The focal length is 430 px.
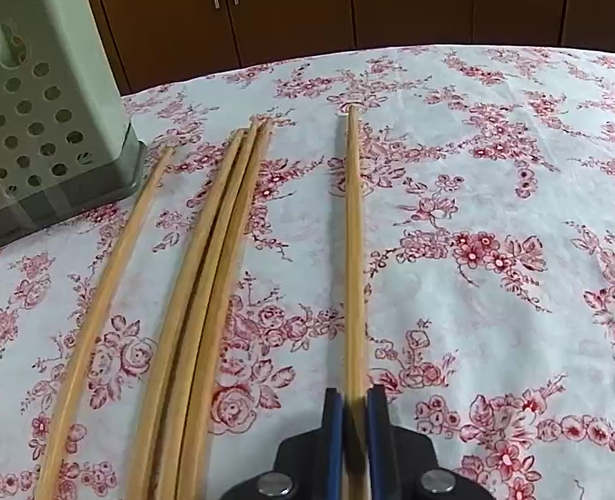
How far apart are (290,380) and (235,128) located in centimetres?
17.4

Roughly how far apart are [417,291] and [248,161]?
11.8 cm

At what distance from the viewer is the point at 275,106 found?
267 mm

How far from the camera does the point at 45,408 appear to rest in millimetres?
138

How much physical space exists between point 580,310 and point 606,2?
173.2cm

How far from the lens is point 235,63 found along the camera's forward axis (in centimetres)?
127.6

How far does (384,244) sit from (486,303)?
0.05 m

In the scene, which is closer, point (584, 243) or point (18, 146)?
point (584, 243)

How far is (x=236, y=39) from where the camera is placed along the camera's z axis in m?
1.21

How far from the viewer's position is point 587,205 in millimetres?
171

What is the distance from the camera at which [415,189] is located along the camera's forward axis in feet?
0.63

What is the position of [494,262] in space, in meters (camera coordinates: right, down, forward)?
(0.073, 0.004, 0.155)

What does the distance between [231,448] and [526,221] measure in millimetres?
150

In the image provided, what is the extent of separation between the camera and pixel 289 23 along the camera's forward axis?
119.9 centimetres

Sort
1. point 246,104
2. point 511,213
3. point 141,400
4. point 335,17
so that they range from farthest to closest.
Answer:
point 335,17, point 246,104, point 511,213, point 141,400

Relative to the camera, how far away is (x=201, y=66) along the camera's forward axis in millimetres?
1263

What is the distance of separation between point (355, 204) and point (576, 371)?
0.372 ft

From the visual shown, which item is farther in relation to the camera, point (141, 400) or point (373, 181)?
point (373, 181)

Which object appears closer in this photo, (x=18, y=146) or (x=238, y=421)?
(x=238, y=421)

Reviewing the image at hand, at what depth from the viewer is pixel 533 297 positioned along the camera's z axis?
14.0 centimetres

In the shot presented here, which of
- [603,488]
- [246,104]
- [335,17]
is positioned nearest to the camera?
[603,488]

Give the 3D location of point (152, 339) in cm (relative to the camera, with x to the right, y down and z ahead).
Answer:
(-6.0, 3.3, 15.4)

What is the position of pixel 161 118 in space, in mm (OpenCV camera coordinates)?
(-106, -96, 285)
